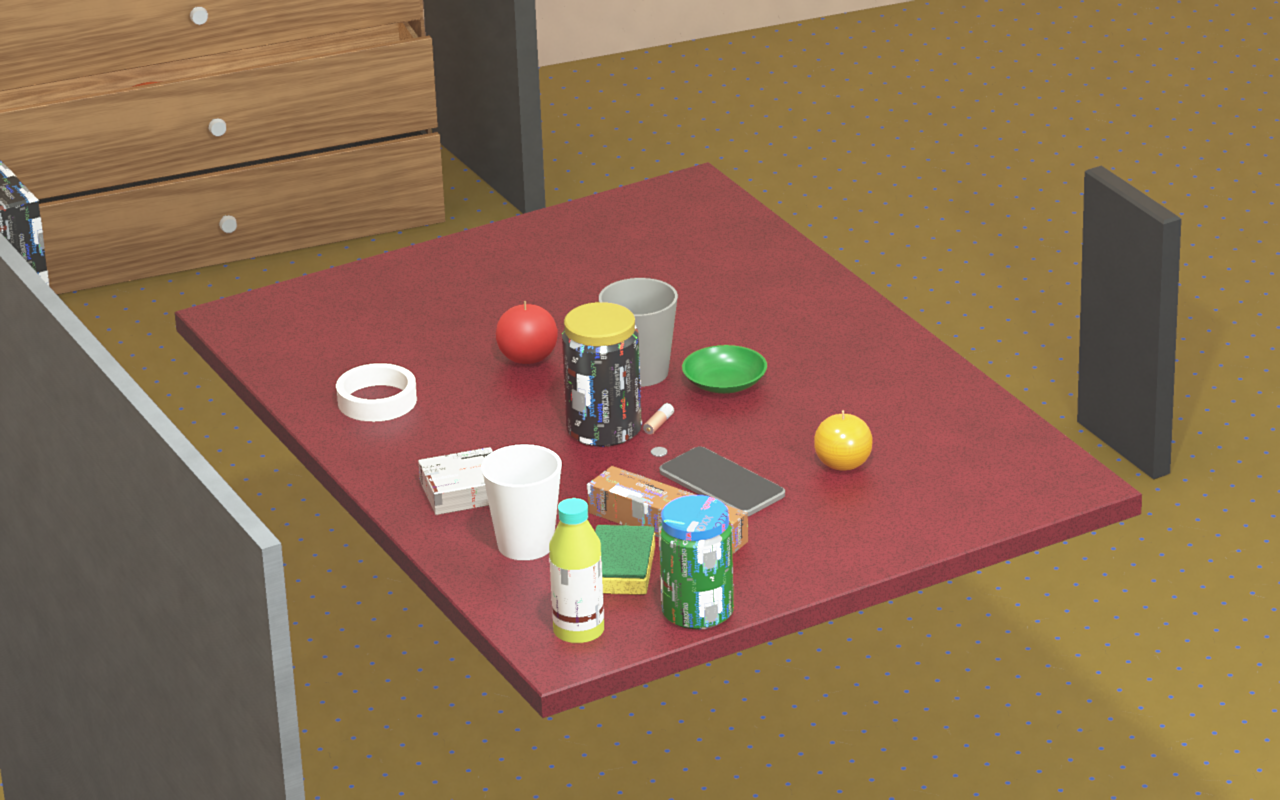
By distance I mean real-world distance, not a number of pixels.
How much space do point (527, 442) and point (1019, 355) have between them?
164.4 cm

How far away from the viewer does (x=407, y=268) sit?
15.625 feet

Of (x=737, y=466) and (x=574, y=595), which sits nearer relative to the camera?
(x=574, y=595)

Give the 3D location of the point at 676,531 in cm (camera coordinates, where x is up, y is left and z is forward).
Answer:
(-13.7, -3.8, 398.9)

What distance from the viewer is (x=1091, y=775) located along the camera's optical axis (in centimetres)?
492.7

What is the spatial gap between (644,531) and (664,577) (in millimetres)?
144

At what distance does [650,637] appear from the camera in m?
4.036

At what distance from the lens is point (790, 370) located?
451.3cm

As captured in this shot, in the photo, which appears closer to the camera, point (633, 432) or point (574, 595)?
point (574, 595)

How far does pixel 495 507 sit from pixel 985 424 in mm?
610

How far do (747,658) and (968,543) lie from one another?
104.7 cm

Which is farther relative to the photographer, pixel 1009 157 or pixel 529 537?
pixel 1009 157

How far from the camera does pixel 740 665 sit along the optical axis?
16.955 feet

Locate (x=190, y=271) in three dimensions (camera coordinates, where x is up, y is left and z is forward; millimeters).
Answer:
(207, 725, 6189)

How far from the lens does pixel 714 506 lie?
401.9 cm

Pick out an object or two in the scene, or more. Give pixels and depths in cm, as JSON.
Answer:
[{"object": "bottle", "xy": [576, 575], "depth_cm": 399.0}, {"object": "battery", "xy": [658, 418], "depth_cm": 440.1}]

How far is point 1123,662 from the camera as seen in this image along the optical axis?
5145 millimetres

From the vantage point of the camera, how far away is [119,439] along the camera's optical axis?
13.137ft
